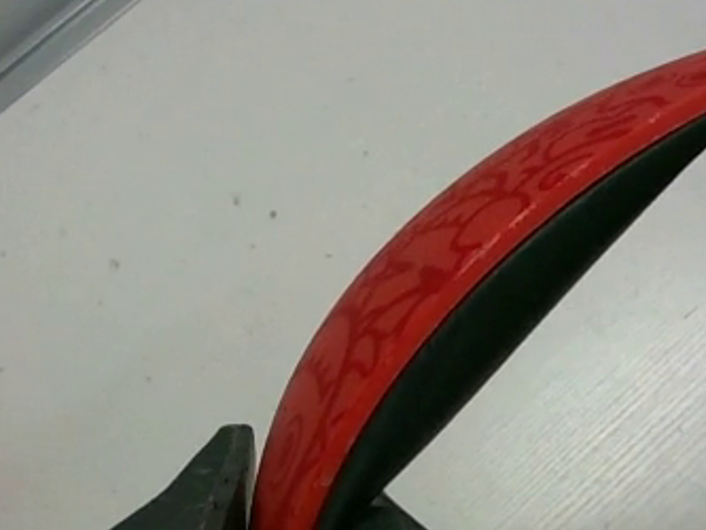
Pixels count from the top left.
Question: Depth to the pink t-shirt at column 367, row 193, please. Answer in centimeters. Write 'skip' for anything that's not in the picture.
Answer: skip

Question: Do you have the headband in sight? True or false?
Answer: true

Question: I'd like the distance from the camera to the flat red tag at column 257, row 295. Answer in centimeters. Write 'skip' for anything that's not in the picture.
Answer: skip

